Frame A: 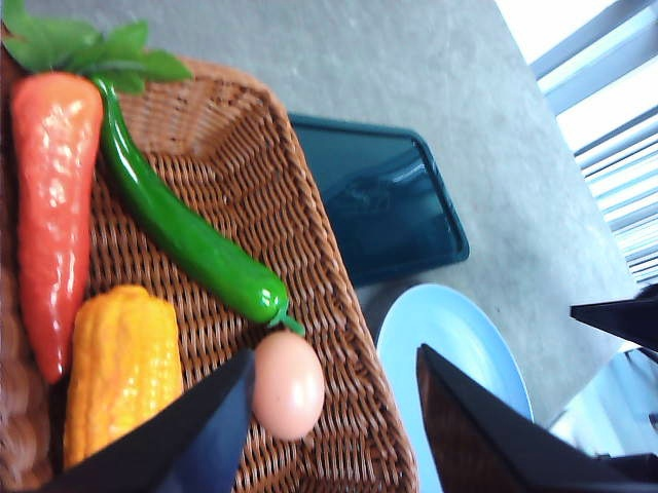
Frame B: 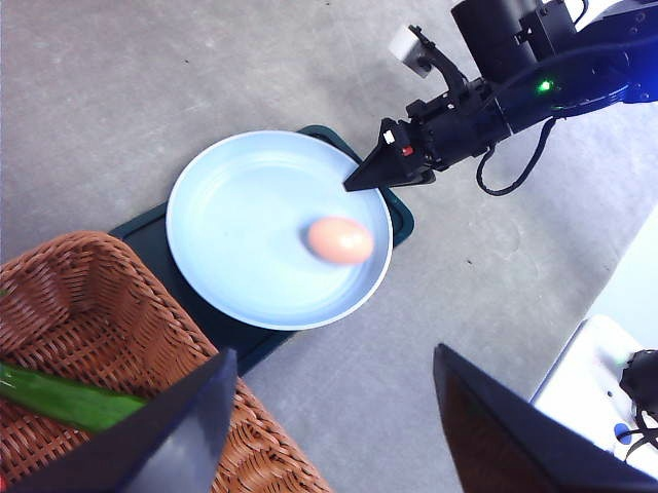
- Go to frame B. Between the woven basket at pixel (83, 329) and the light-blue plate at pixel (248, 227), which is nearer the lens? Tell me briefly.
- The woven basket is closer to the camera.
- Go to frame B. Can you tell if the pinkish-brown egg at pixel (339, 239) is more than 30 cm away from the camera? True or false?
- true
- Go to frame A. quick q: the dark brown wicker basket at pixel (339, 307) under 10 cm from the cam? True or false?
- false
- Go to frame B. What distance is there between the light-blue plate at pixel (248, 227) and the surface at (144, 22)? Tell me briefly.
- Looks like 28.3 cm.
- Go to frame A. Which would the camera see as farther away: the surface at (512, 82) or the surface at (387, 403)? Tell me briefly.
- The surface at (512, 82) is farther.
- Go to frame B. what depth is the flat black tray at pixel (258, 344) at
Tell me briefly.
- I'd say 39.1 cm.
